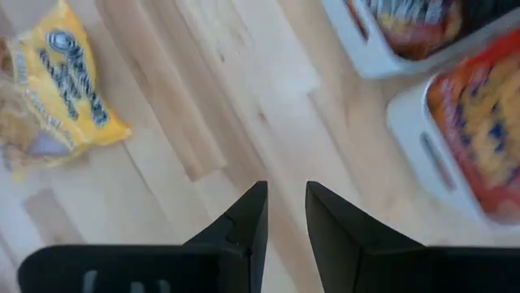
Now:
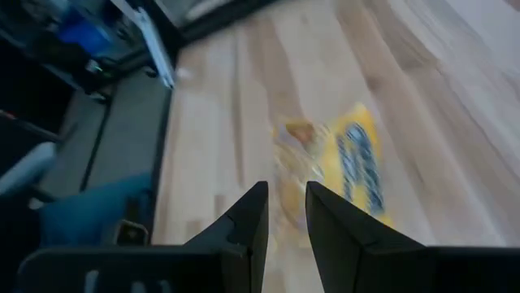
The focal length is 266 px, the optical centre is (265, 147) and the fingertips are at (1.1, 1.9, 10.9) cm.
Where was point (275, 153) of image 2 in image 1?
out of view
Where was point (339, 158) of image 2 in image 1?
[52, 78]
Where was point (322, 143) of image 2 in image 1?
[24, 63]
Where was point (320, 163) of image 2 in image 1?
[33, 89]
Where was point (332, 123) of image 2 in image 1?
[27, 35]
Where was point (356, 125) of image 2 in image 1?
[59, 31]
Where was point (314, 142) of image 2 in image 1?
[13, 62]
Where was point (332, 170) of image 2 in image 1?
[49, 94]
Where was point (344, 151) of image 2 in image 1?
[52, 68]
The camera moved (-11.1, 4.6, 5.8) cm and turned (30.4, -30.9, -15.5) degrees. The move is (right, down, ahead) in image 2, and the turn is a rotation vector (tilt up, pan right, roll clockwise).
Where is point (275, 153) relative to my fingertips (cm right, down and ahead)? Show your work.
In image 1: out of view, so can't triangulate
Estimated depth ≈ 27.2 cm
Right of the camera = (x − centre x) × depth ÷ focal length = (275 − 265) × 27.2 ÷ 266 = 1.0 cm
Down from the camera = (y − centre y) × depth ÷ focal length = (153 − 147) × 27.2 ÷ 266 = 0.6 cm
From the fingertips = (right, down, depth) − fingertips = (1.0, 0.6, 27.2) − (1.1, 1.9, 10.9) = (-0.1, -1.3, 16.3) cm
Would the fingertips close on that exact spot? no
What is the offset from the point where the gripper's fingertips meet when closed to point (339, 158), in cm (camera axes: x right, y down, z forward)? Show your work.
In image 1: (52, 78)
Lens distortion: small
Without the rotation = (52, 78) rotated by (-30.4, 30.9, 15.5) degrees = (234, 198)
Shift in x = 234 − 339 = -105 px
Pixels from centre = 234 − 265 = -31 px
Depth = (focal length × move right − pixels from centre × move ahead) ÷ shift = (266 × (-11.1) − (-31) × 5.8) ÷ (-105) = (-2952.6 − (-179.8)) ÷ (-105) = -2772.8 ÷ (-105) = 26.4 cm
Right of the camera = (x − centre x) × depth ÷ focal length = (339 − 265) × 26.4 ÷ 266 = 7.3 cm
Down from the camera = (y − centre y) × depth ÷ focal length = (158 − 147) × 26.4 ÷ 266 = 1.1 cm
From the fingertips = (right, down, depth) − fingertips = (7.3, 1.1, 26.4) − (1.1, 1.9, 10.9) = (6.2, -0.8, 15.5) cm
Would the fingertips close on that exact spot? no
